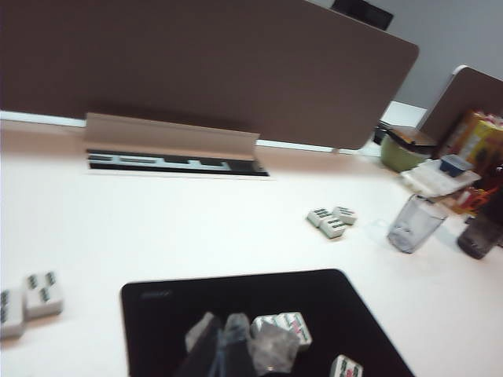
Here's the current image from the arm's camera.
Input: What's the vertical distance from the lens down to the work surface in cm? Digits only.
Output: 37.4
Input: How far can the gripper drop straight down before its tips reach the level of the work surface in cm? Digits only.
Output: 29.3
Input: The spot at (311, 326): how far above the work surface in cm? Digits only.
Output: 0.0
